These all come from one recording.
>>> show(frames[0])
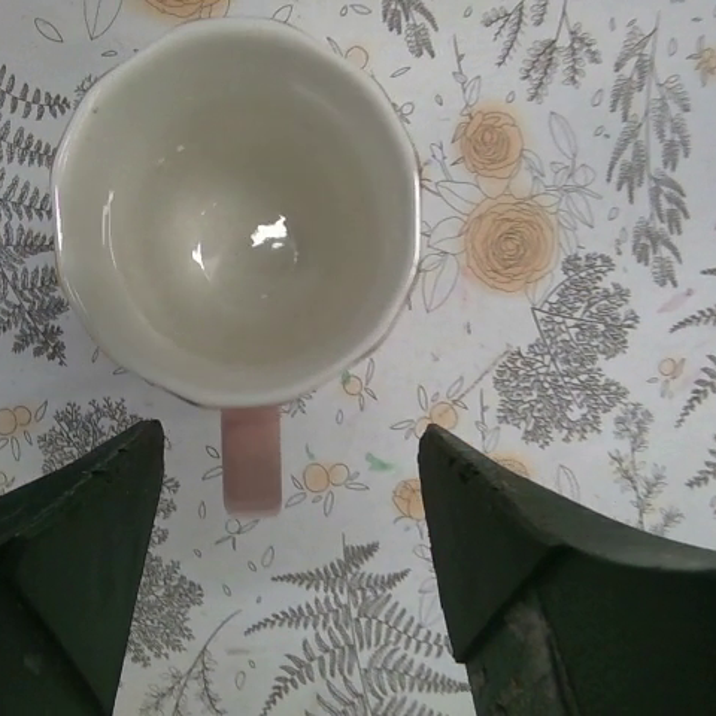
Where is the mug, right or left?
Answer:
left
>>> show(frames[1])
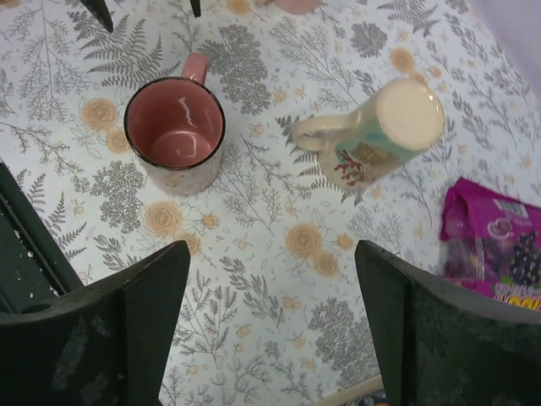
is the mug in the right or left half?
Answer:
right
